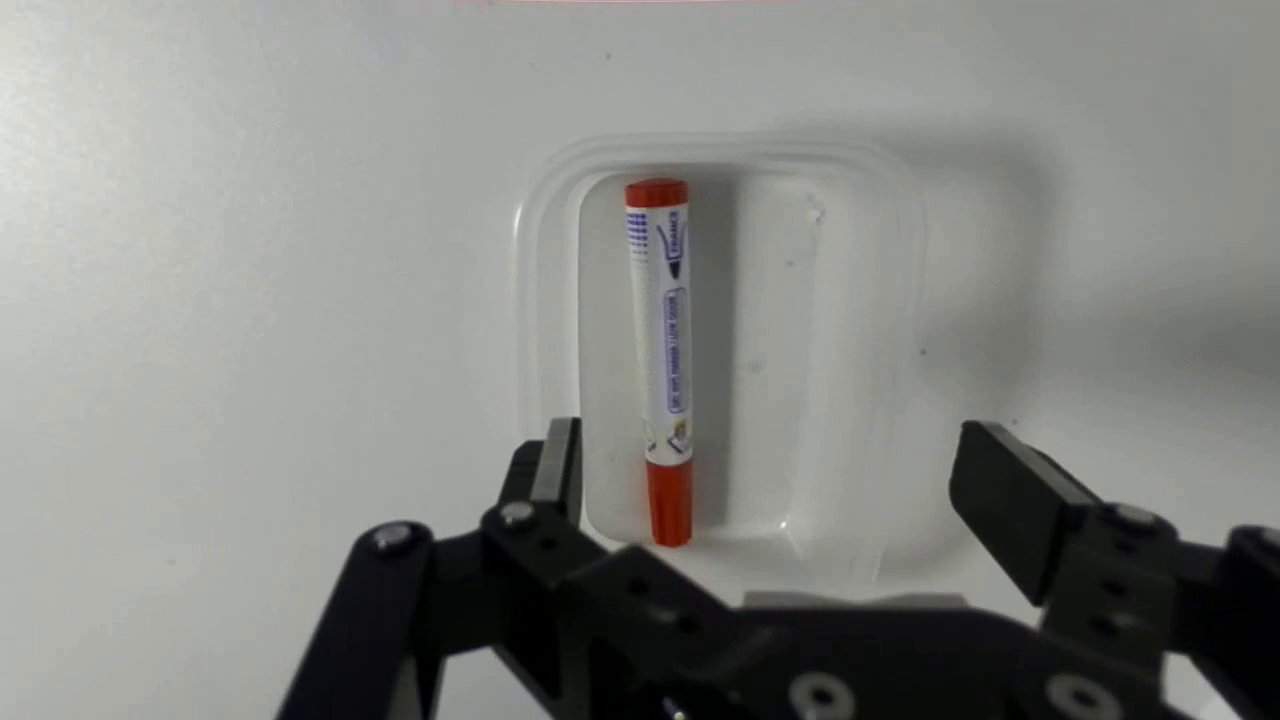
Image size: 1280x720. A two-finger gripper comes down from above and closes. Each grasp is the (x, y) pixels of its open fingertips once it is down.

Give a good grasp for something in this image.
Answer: [[609, 378], [719, 369]]

